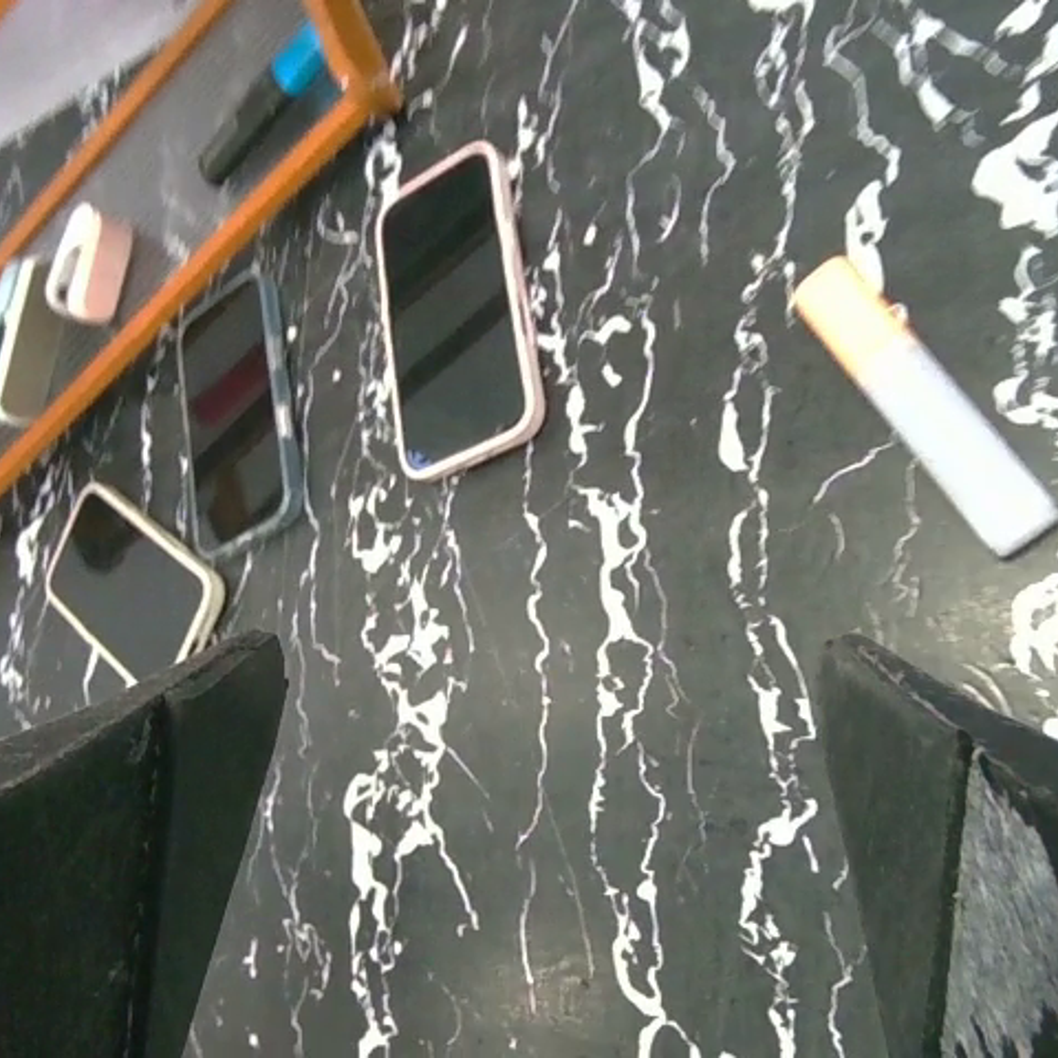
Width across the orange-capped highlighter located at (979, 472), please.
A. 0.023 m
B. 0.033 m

A

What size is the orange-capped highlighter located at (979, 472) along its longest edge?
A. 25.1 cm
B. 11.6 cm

B

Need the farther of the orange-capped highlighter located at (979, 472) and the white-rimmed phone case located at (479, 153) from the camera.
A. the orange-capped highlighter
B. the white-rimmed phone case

B

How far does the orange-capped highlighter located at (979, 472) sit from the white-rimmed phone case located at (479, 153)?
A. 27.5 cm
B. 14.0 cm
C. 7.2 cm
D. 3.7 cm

A

